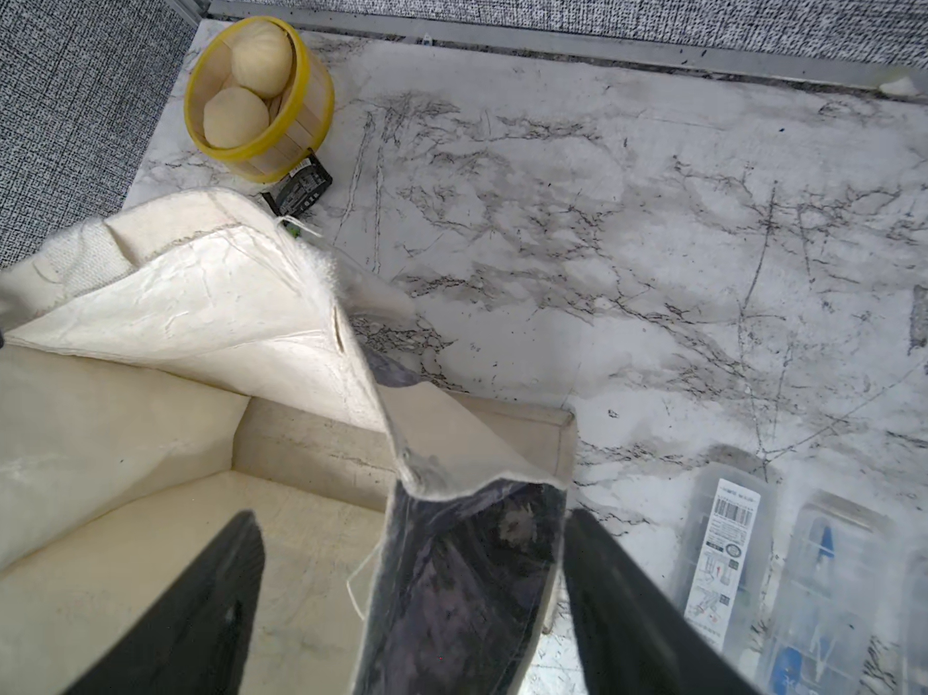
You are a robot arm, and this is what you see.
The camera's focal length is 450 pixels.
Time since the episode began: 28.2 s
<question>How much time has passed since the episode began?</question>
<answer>28.2 seconds have passed since the episode began.</answer>
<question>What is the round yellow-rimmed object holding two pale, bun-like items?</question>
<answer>It is a small steamer basket.</answer>
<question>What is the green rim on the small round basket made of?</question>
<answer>The rim is yellow, not green.</answer>
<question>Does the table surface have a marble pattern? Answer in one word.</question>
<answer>Yes</answer>
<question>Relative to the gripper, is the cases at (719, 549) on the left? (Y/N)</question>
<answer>N</answer>
